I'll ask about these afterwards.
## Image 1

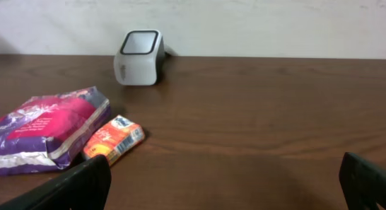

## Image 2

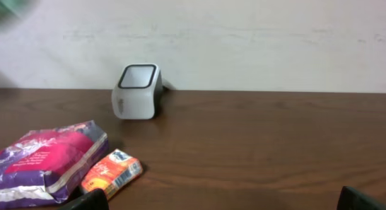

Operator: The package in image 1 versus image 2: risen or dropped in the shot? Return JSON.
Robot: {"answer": "risen"}
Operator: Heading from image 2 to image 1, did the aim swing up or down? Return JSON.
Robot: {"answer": "down"}
